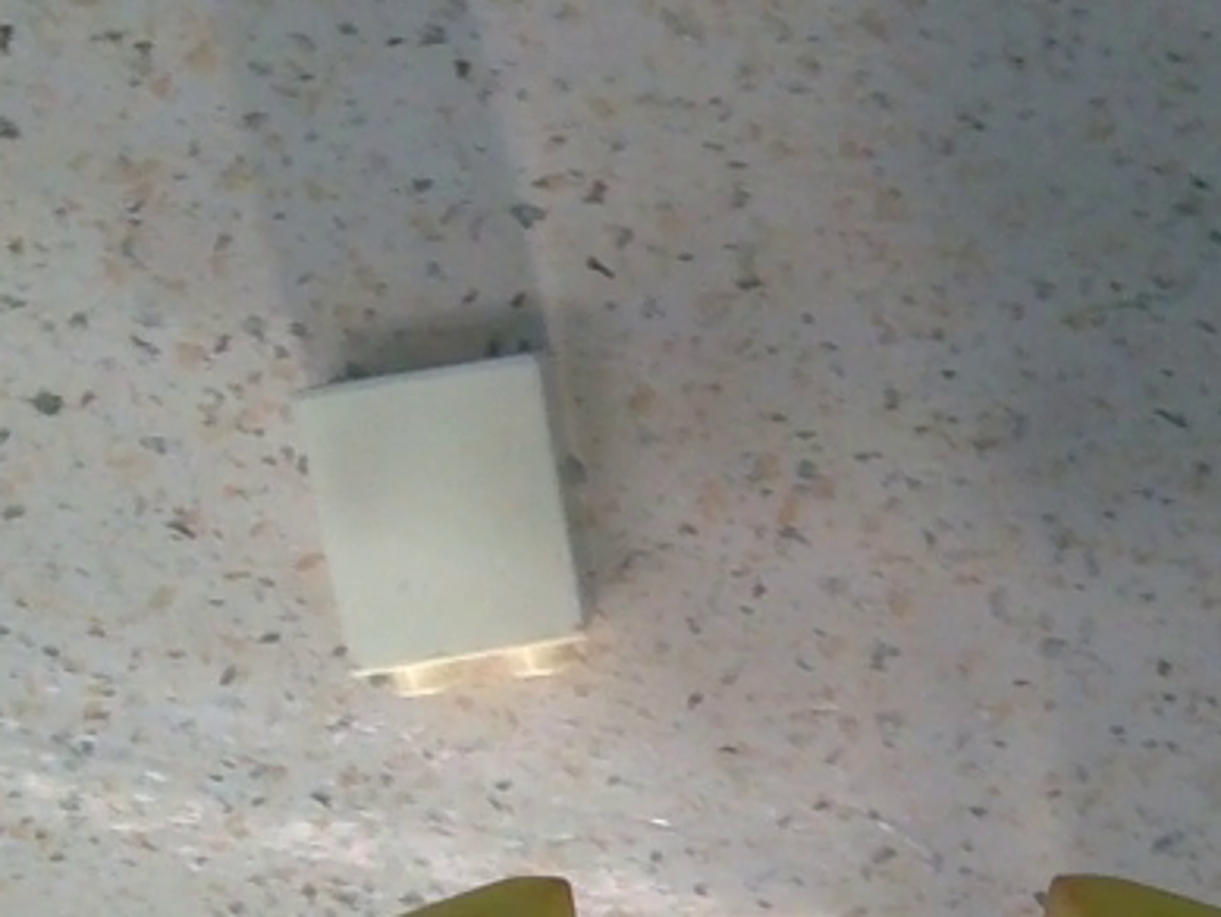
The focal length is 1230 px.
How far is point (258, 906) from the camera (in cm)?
17.9
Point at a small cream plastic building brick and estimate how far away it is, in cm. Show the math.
Location: (447, 519)
Edge pixels: (416, 372), (464, 657)
Size in the image = sqrt((464 - 416)^2 + (657 - 372)^2) = 289 px
Physical size: about 3.7 cm
Depth = focal length * physical size / size in the image = 1230 * 3.7 / 289 = 15.7 cm
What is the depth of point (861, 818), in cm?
18.5
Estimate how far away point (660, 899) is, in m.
0.184
